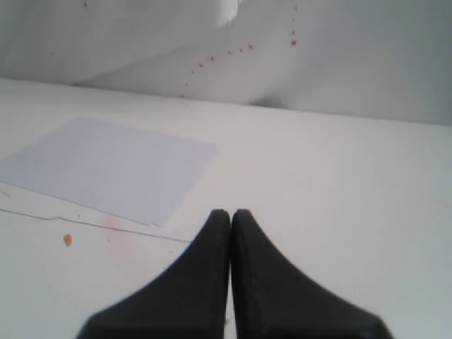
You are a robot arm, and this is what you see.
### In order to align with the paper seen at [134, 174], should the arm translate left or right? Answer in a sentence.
For alignment with the paper seen at [134, 174], the direction of travel is left.

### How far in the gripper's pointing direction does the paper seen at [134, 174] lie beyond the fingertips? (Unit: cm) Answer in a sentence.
In the pointing direction, the distance still to close between the jaws and the paper seen at [134, 174] is 38.0 centimeters.

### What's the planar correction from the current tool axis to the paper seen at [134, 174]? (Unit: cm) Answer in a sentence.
In the gripper's own frame, pointing the fingers straight at the paper seen at [134, 174] calls for a shift of 13.3 centimeters to the left and 13.5 centimeters down.

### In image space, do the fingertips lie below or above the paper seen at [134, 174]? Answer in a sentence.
In the photo, the fingertips are below the paper seen at [134, 174].

